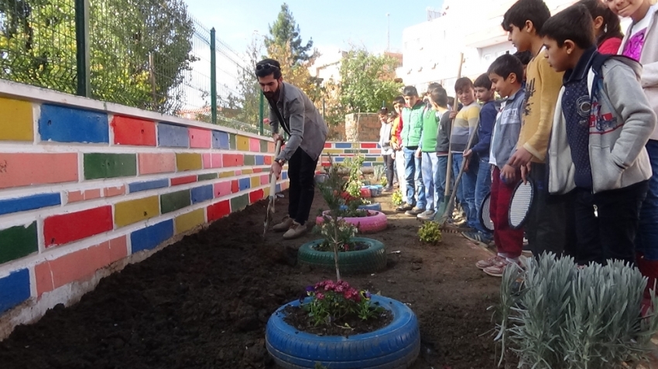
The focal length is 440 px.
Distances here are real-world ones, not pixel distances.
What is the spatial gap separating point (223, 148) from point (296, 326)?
11.5 feet

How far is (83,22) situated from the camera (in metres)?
2.48

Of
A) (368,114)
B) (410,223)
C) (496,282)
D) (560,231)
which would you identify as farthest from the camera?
(368,114)

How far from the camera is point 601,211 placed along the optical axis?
6.49 ft

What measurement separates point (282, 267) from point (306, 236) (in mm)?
1221

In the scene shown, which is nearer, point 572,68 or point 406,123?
point 572,68

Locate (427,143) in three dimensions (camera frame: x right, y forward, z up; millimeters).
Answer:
(1289, 5773, 536)

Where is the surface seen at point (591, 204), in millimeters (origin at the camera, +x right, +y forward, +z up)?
(1225, 2061, -94)

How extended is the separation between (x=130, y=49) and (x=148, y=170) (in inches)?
33.8

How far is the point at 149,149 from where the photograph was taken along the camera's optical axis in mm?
3127

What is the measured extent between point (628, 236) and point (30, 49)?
2826 millimetres

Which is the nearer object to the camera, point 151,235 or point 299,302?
point 299,302

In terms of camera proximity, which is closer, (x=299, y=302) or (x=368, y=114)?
(x=299, y=302)

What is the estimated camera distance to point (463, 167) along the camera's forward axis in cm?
436

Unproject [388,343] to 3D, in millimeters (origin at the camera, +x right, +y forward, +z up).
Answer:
(225, 1660, -599)

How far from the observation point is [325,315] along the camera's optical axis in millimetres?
1845

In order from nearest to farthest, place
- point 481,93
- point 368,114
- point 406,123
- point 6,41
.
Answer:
point 6,41
point 481,93
point 406,123
point 368,114

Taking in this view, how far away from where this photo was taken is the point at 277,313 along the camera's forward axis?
1939 millimetres

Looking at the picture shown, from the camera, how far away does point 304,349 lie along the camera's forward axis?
1.65 meters

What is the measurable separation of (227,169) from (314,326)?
359 centimetres

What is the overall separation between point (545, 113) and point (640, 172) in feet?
2.37

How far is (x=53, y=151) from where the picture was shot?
2.13 meters

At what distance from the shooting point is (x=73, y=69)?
2.39 m
